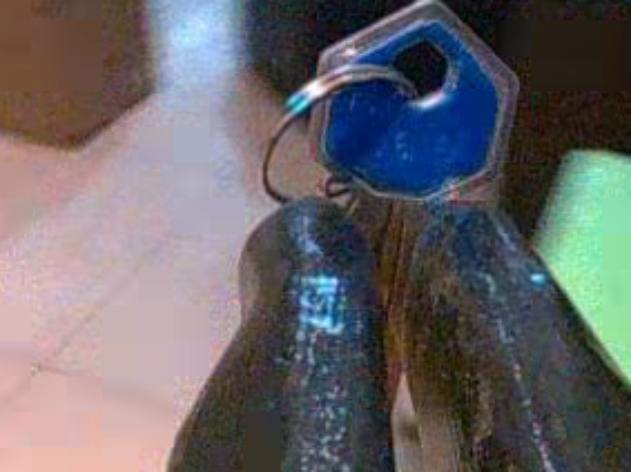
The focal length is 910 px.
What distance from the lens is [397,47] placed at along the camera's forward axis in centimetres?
11.4

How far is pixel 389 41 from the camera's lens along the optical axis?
11.0 cm

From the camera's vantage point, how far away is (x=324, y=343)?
70 millimetres

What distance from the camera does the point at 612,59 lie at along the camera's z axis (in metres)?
0.873

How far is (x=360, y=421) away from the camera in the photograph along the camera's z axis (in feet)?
0.212

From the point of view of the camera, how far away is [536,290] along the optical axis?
76 millimetres

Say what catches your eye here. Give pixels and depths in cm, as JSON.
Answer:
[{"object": "key", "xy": [411, 130], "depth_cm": 10.4}]

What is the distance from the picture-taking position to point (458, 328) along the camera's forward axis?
73mm

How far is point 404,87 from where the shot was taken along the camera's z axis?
0.107 m
